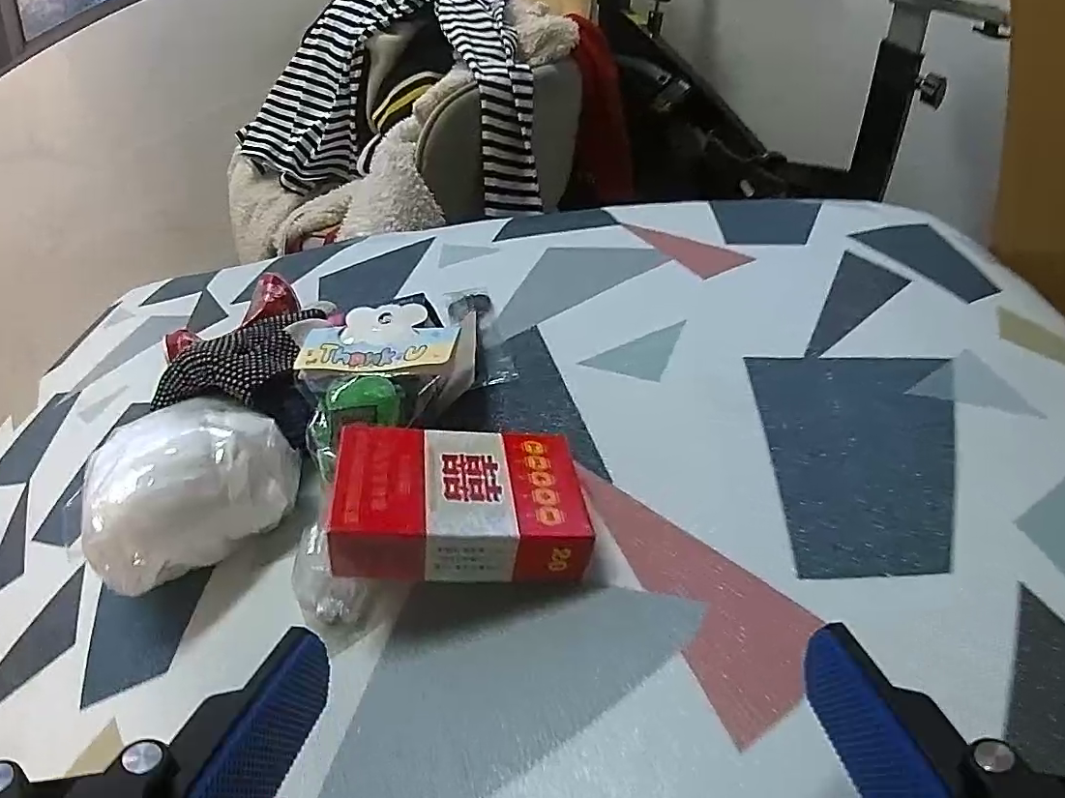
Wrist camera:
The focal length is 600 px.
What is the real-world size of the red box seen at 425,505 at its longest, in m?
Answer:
0.09m.
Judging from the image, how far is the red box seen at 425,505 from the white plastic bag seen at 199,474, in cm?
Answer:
11cm.
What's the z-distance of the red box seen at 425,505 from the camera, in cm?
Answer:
19cm.
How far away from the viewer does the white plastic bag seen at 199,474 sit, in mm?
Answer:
210mm.
